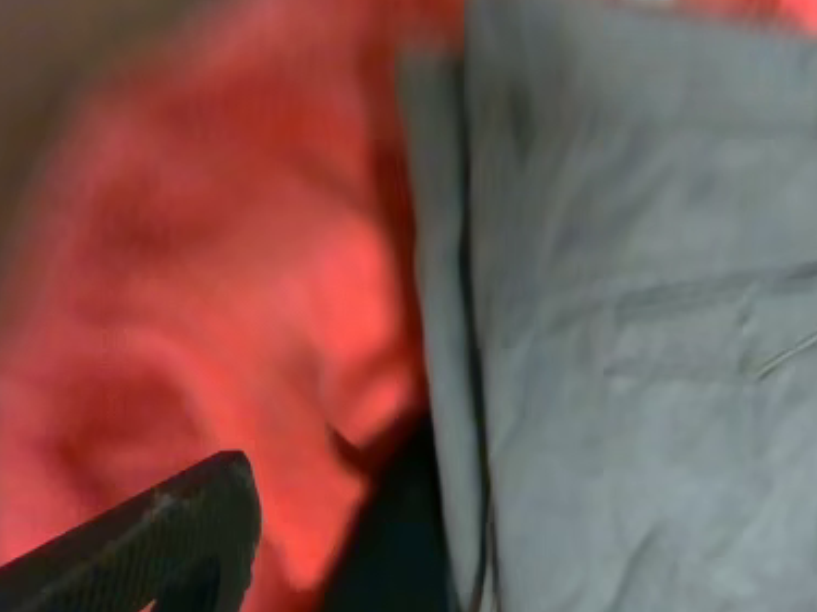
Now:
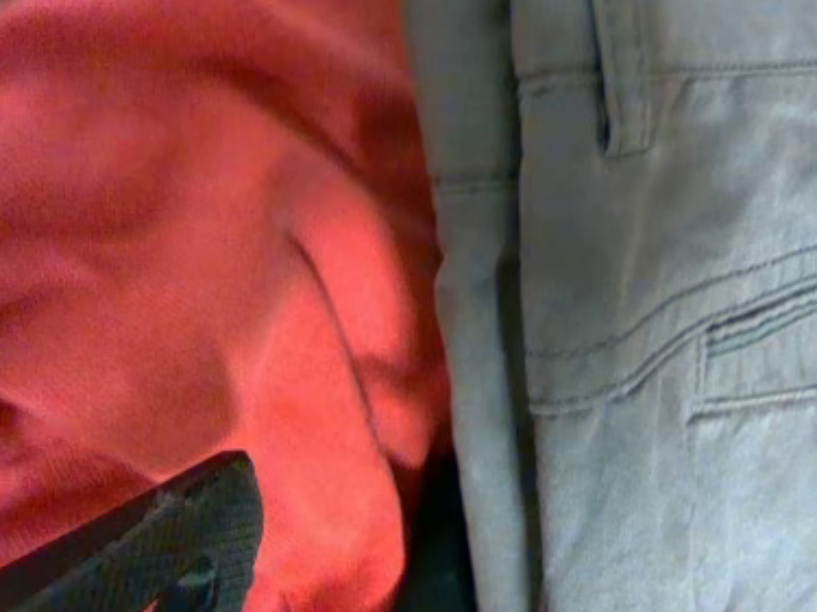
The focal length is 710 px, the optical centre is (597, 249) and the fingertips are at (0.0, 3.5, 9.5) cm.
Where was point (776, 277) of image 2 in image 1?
[674, 273]
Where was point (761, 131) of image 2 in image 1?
[654, 167]
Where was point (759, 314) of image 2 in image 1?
[660, 300]
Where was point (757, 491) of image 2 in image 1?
[669, 442]
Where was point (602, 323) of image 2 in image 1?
[527, 281]
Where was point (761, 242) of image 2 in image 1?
[659, 244]
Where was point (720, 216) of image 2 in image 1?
[621, 221]
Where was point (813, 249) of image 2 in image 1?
[707, 255]
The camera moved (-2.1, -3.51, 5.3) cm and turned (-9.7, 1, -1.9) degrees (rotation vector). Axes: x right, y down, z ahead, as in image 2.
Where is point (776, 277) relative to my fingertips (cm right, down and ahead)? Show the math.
Match in image 1: (674, 273)
Lens distortion: small
Corrected for the turn = (674, 273) rotated by (9.7, -1, 1.9) degrees = (663, 155)
Shift in y = 155 − 277 = -122 px
Pixels from centre = 155 − 249 = -94 px
Depth = (focal length × move down − pixels from centre × move ahead) / shift = (710 × (-3.51) − (-94) × 5.3) / (-122) = (-2492.1 − (-498.2)) / (-122) = -1993.9 / (-122) = 16.3 cm
Right of the camera = (x − centre x) × depth / focal length = (776 − 597) × 16.3 / 710 = 4.1 cm
Down from the camera = (y − centre y) × depth / focal length = (277 − 249) × 16.3 / 710 = 0.6 cm
Offset = (right, down, depth) − fingertips = (4.1, 0.6, 16.3) − (0.0, 3.5, 9.5) = (4.1, -2.9, 6.8) cm
Would closing now pinch that exact spot? no
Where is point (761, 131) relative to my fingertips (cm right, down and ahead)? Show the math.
Match in image 1: (654, 167)
Lens distortion: small
Corrected for the turn = (654, 167) rotated by (9.7, -1, 1.9) degrees = (648, 44)
Shift in x = 648 − 761 = -113 px
Pixels from centre = 648 − 597 = 51 px
Depth = (focal length × move right − pixels from centre × move ahead) / shift = (710 × (-2.1) − 51 × 5.3) / (-113) = (-1491 − 270.3) / (-113) = -1761.3 / (-113) = 15.6 cm
Right of the camera = (x − centre x) × depth / focal length = (761 − 597) × 15.6 / 710 = 3.6 cm
Down from the camera = (y − centre y) × depth / focal length = (131 − 249) × 15.6 / 710 = -2.6 cm
Offset = (right, down, depth) − fingertips = (3.6, -2.6, 15.6) − (0.0, 3.5, 9.5) = (3.6, -6.1, 6.1) cm
Would closing now pinch that exact spot? no
